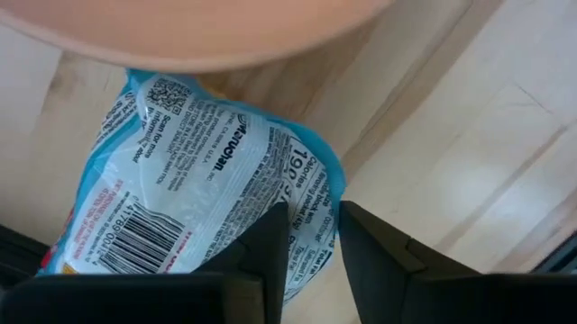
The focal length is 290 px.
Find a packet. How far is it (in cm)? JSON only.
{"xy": [196, 160], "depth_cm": 10.3}
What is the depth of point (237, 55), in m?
0.065
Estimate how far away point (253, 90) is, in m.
0.136
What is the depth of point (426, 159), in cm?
15.3
